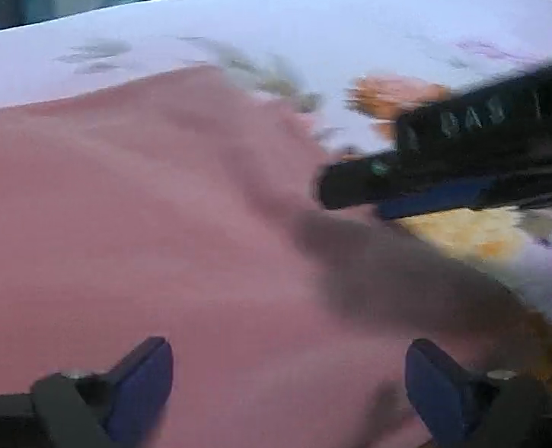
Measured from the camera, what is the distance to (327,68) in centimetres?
41.1

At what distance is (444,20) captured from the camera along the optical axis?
53.9 cm

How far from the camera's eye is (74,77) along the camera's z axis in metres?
0.364

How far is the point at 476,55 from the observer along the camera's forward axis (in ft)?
1.538

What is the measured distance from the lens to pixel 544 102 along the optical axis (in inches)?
5.10

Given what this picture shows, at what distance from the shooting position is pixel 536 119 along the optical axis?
0.131 meters

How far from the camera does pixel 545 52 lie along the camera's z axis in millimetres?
489

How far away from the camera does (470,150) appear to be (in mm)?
147

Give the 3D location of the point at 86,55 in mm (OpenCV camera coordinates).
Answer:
(-141, -124, 393)

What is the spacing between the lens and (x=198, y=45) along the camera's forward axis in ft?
1.377
